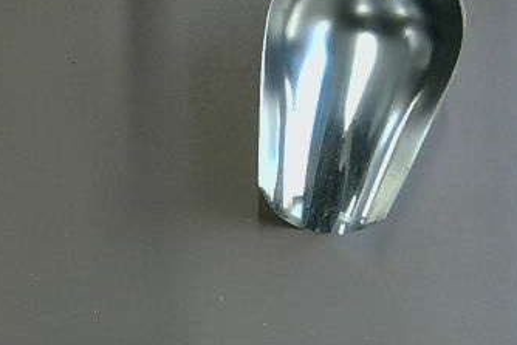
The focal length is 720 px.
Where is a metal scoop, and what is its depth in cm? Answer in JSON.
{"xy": [366, 16], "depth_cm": 36.6}
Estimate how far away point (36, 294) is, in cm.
38.4
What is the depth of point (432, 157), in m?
0.382
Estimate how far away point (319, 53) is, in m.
0.367
